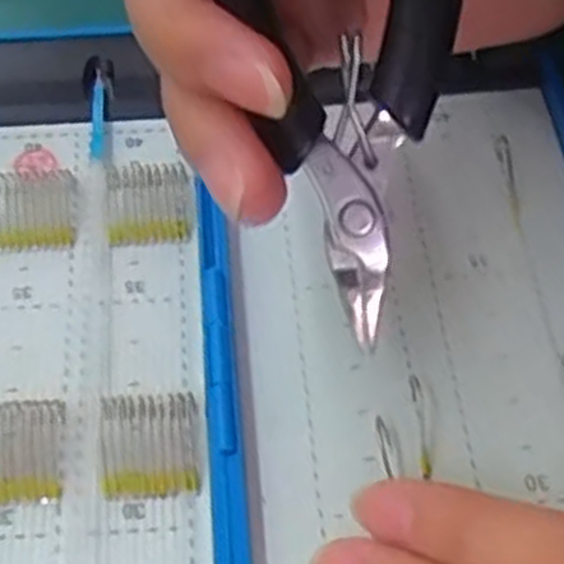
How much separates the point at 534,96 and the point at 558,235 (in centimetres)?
4.3

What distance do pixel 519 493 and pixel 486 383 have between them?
2.3 centimetres

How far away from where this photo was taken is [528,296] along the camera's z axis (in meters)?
0.212

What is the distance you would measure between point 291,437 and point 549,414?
5.2 centimetres

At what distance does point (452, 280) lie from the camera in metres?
0.215

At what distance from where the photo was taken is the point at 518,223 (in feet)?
0.733

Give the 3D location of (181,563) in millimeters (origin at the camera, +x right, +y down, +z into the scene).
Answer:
(-19, 53, 181)

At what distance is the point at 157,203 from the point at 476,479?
0.094 m

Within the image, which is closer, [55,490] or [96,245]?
[55,490]

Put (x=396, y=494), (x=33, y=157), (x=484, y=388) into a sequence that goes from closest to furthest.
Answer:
(x=396, y=494) → (x=484, y=388) → (x=33, y=157)

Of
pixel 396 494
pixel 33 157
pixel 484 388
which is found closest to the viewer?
pixel 396 494

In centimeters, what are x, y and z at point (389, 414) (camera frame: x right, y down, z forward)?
(2.2, 2.7, 19.9)

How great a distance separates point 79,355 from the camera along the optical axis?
20.4 cm

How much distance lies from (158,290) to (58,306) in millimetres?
23

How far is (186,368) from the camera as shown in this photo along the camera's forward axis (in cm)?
20.3

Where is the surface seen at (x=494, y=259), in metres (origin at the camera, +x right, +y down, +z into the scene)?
(0.048, -0.005, 0.218)

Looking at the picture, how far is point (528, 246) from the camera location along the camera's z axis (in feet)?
0.720

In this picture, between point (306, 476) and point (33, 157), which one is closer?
point (306, 476)

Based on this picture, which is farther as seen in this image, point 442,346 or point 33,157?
point 33,157

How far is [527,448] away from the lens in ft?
0.635

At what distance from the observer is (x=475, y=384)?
20.1 centimetres

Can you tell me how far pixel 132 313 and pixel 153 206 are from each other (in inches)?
1.12

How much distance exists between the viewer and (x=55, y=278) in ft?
0.701
